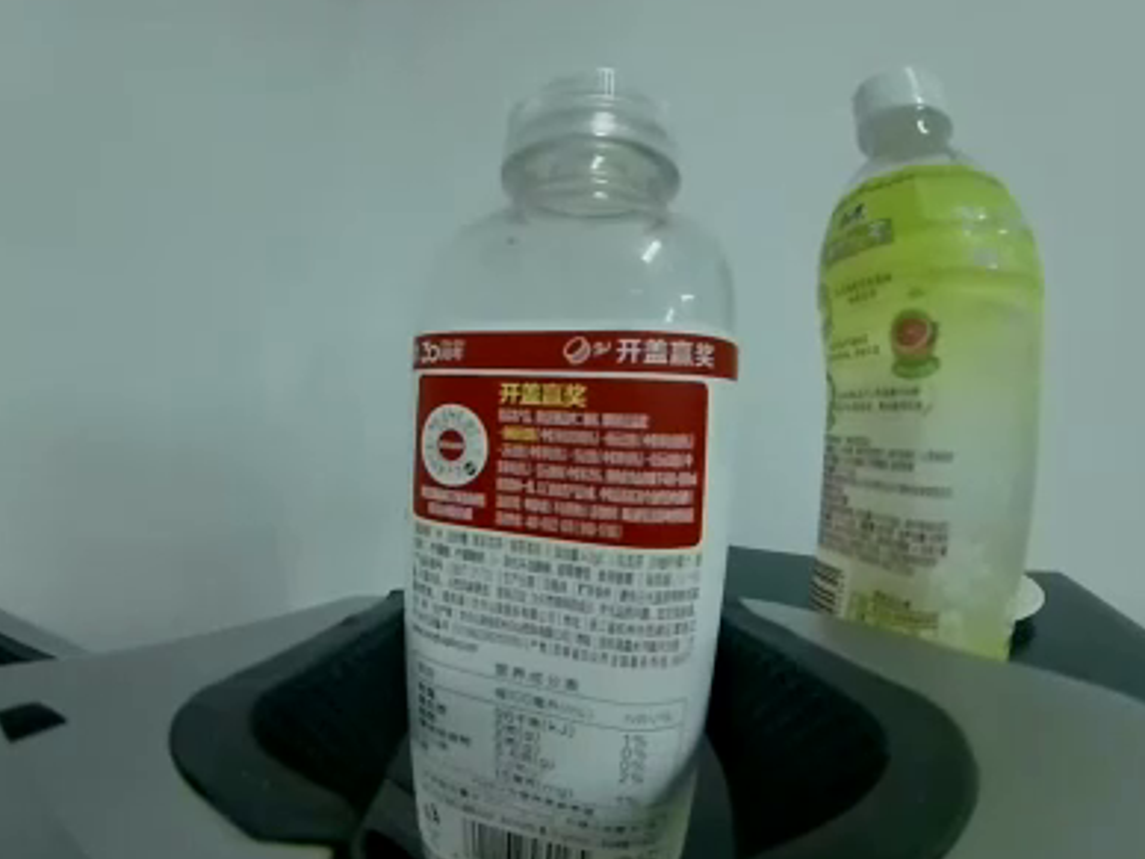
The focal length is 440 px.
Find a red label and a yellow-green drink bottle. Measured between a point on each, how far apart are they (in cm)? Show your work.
Red label: at (553, 450), depth ≈ 6.5 cm
Yellow-green drink bottle: at (934, 264), depth ≈ 8.4 cm
Difference in the image plane ≈ 9.6 cm
Depth difference = 8.4 - 6.5 = 1.9 cm
Distance = √(difference in the image plane² + depth difference²) = √(9.6² + 1.9²) = 9.8 cm
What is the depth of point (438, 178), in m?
0.631
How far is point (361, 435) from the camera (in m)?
0.647
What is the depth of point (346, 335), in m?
0.676
